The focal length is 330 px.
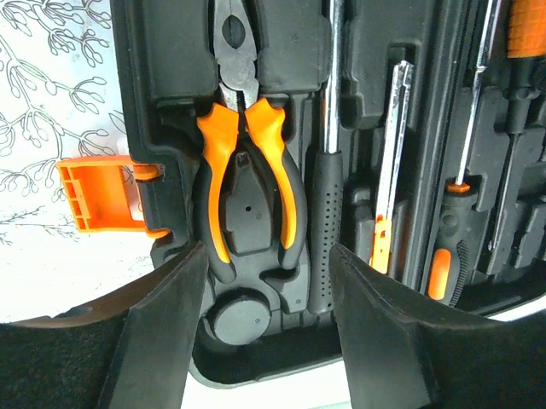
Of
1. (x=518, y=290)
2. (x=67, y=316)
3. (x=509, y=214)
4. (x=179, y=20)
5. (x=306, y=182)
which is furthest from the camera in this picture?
(x=518, y=290)

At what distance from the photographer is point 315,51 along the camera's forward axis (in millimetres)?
143

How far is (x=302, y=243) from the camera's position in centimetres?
17.9

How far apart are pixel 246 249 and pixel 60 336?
0.131m

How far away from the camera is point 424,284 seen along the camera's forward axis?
217 mm

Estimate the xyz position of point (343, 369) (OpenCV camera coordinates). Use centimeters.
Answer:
(5.7, 13.4, 27.5)

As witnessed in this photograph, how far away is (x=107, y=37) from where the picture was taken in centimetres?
14.0

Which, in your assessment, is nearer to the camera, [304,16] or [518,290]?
[304,16]

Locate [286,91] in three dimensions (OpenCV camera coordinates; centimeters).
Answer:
(0.5, -5.2, 14.7)

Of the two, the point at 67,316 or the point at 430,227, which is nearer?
the point at 67,316

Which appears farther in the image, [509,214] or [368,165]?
[509,214]

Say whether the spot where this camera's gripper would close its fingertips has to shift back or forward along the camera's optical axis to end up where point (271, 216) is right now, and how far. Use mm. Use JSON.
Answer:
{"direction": "forward", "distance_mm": 24}

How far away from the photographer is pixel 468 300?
25.3cm

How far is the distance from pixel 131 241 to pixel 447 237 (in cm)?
18.8

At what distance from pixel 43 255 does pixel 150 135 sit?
9.4 centimetres

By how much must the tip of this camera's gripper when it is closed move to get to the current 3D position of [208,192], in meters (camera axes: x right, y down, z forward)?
(-0.027, -0.026, 0.003)

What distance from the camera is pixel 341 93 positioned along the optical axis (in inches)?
6.28

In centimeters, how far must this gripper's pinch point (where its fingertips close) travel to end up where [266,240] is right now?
2.8

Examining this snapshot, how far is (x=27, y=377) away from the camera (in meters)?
0.045

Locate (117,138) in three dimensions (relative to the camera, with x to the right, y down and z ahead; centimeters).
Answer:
(-7.5, -3.4, 15.7)

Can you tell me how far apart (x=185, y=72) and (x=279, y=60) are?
0.129ft

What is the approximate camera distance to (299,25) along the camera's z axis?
0.137 m

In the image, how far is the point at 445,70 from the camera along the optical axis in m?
0.161

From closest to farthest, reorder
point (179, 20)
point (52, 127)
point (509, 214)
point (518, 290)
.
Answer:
point (179, 20), point (52, 127), point (509, 214), point (518, 290)

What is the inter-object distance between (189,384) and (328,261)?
0.444 feet

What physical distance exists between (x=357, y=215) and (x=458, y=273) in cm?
9.2

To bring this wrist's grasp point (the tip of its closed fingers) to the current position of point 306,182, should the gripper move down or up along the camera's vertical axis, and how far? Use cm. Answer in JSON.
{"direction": "up", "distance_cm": 3.3}
